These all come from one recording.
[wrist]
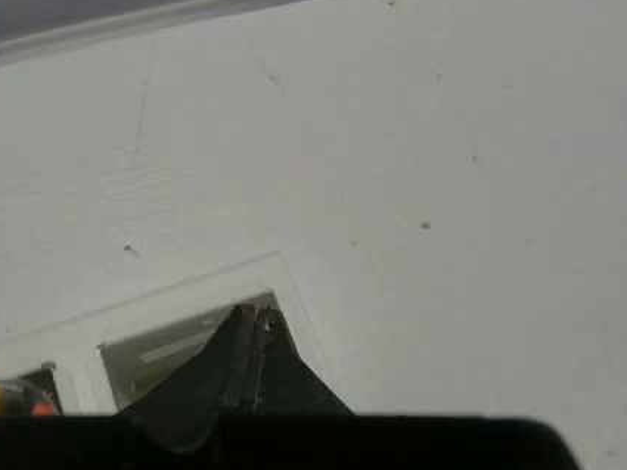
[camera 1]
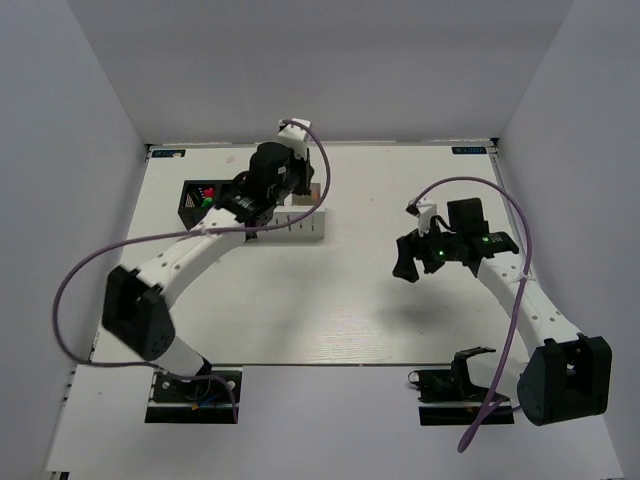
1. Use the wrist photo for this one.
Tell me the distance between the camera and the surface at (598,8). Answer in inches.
21.4
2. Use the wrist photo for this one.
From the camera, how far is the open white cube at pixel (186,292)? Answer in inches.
9.5
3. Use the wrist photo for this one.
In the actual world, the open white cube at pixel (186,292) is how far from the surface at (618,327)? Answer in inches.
12.8
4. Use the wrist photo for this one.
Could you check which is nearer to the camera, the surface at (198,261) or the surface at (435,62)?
surface at (198,261)
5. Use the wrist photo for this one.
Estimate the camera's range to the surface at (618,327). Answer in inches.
16.5
